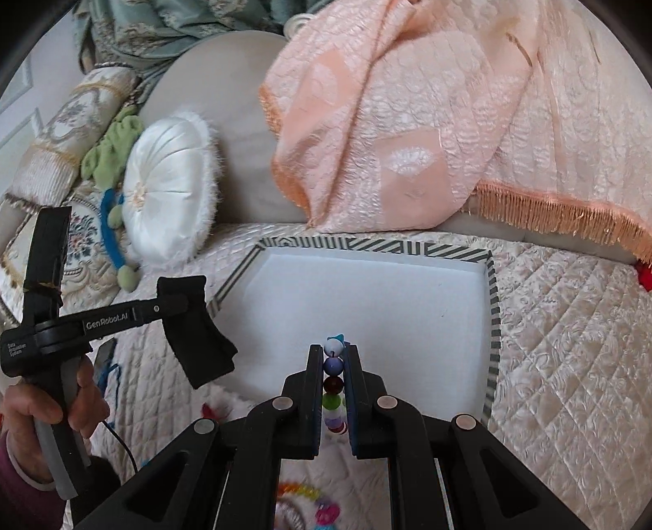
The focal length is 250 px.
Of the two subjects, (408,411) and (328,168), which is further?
(328,168)

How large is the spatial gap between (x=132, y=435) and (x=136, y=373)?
4.38 inches

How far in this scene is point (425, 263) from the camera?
30.1 centimetres

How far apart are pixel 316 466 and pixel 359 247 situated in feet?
0.85

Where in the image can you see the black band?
(202, 351)

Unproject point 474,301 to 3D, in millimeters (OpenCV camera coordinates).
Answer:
(164, 37, 246)

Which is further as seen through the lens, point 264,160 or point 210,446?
point 264,160

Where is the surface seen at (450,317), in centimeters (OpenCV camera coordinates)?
(13.1, 5.3, 24.1)

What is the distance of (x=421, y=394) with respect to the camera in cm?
19.1

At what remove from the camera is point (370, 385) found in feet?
0.26

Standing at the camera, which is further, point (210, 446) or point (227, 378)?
point (227, 378)

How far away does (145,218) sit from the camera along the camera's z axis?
46.7 centimetres

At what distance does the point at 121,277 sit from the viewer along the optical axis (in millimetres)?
502

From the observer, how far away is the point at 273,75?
355mm

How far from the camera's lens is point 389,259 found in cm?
32.1

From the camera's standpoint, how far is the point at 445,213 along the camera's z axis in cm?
31.3

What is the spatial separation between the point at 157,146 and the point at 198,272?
0.30 metres

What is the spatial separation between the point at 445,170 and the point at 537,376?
0.25 meters
